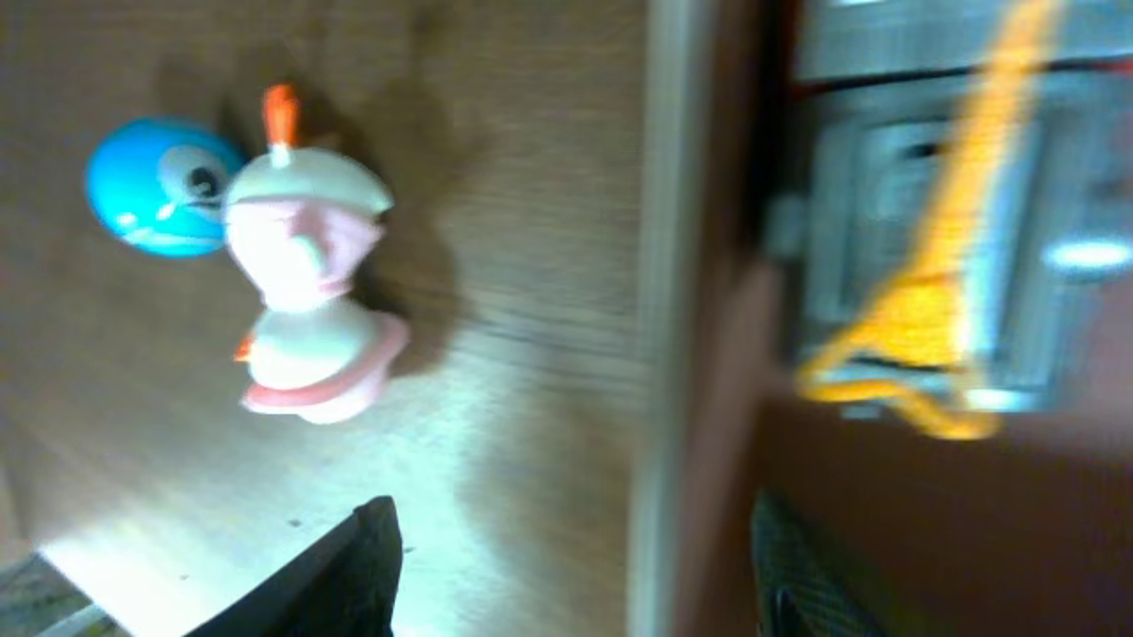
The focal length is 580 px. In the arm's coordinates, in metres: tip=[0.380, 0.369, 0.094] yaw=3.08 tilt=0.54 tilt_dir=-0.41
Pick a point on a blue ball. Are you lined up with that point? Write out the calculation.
Blue ball: at (163, 167)
Where the gripper would land: (723, 358)
Gap right in the image ≈ -0.220 m
Gap up in the image ≈ 0.058 m
Image right, in the arm's axes = (cos(yaw), sin(yaw)) = (cos(3.08), sin(3.08)) = (-0.998, 0.062)
Image up, in the arm's axes = (-sin(yaw), cos(yaw)) = (-0.062, -0.998)
Move = gap right * image right + gap up * image up = -0.220 * (-0.998, 0.062) + 0.058 * (-0.062, -0.998) = (0.216, -0.072) m
Goal = tip + move = (0.380, 0.369) + (0.216, -0.072) = (0.596, 0.297) m
Distance to move = sqrt(0.216^2 + (-0.072)^2) = 0.228 m
Lined up (within 0.02 m)? 0.228 >= 0.02, so no
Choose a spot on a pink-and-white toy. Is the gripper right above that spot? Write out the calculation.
Pink-and-white toy: at (308, 200)
Where the gripper would land: (723, 358)
Gap right in the image ≈ -0.142 m
Gap up in the image ≈ 0.046 m
Image right, in the arm's axes = (cos(yaw), sin(yaw)) = (cos(3.08), sin(3.08)) = (-0.998, 0.062)
Image up, in the arm's axes = (-sin(yaw), cos(yaw)) = (-0.062, -0.998)
Move = gap right * image right + gap up * image up = -0.142 * (-0.998, 0.062) + 0.046 * (-0.062, -0.998) = (0.139, -0.055) m
Goal = tip + move = (0.380, 0.369) + (0.139, -0.055) = (0.519, 0.314) m
Distance to move = sqrt(0.139^2 + (-0.055)^2) = 0.149 m
Lined up (within 0.02 m)? 0.149 >= 0.02, so no
